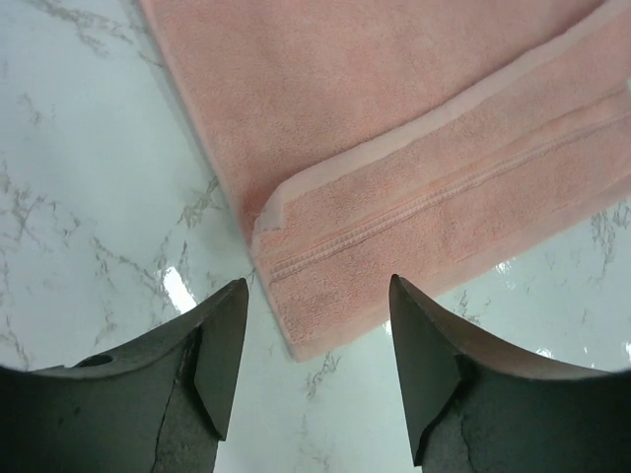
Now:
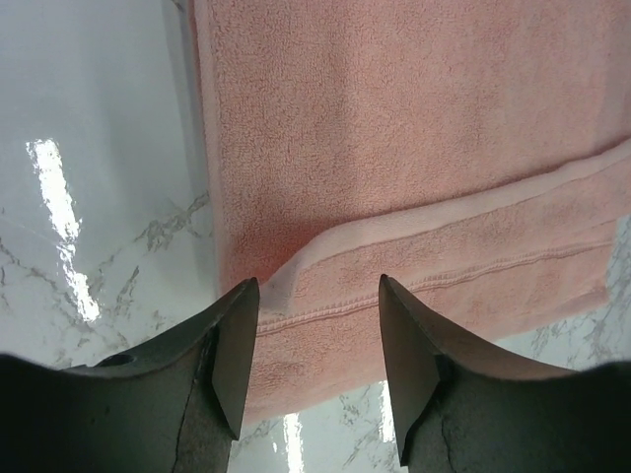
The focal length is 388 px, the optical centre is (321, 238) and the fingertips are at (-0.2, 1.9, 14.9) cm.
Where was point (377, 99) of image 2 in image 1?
[311, 67]
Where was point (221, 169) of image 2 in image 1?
[215, 153]
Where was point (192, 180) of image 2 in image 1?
[202, 171]
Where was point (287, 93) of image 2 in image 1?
[241, 87]
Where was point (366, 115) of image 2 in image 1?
[307, 82]
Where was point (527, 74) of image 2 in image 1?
[436, 2]
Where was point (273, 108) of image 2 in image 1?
[235, 100]
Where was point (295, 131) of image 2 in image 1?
[257, 110]
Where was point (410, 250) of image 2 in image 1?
[387, 168]
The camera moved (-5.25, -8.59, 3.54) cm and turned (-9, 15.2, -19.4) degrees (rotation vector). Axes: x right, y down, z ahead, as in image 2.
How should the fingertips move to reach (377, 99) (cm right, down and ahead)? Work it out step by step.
Same point in image 1: (311, 67)
Lens distortion: small
Without the rotation = (311, 67) rotated by (9, -15.2, 19.4) degrees = (278, -27)
Shift in y = -27 - 99 = -126 px
Pixels from centre = -27 - 238 = -265 px
Depth = (focal length * move down - pixels from centre * move ahead) / shift = (388 * (-8.59) - (-265) * 3.54) / (-126) = (-3332.92 - (-938.1)) / (-126) = -2394.82 / (-126) = 19.0 cm
Right of the camera = (x - centre x) * depth / focal length = (377 - 321) * 19.0 / 388 = 2.7 cm
Down from the camera = (y - centre y) * depth / focal length = (99 - 238) * 19.0 / 388 = -6.8 cm
From the fingertips = (right, down, depth) - fingertips = (2.7, -6.8, 19.0) - (-0.2, 1.9, 14.9) = (2.9, -8.7, 4.1) cm
If I closed now, would that point be between the fingertips? no
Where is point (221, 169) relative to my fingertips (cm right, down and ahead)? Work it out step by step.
Same point in image 1: (215, 153)
Lens distortion: small
Without the rotation = (215, 153) rotated by (9, -15.2, 19.4) degrees = (138, 18)
Shift in y = 18 - 169 = -151 px
Pixels from centre = 18 - 238 = -220 px
Depth = (focal length * move down - pixels from centre * move ahead) / shift = (388 * (-8.59) - (-220) * 3.54) / (-151) = (-3332.92 - (-778.8)) / (-151) = -2554.12 / (-151) = 16.9 cm
Right of the camera = (x - centre x) * depth / focal length = (221 - 321) * 16.9 / 388 = -4.4 cm
Down from the camera = (y - centre y) * depth / focal length = (169 - 238) * 16.9 / 388 = -3.0 cm
From the fingertips = (right, down, depth) - fingertips = (-4.4, -3.0, 16.9) - (-0.2, 1.9, 14.9) = (-4.2, -4.9, 2.0) cm
If I closed now, would that point be between the fingertips? no
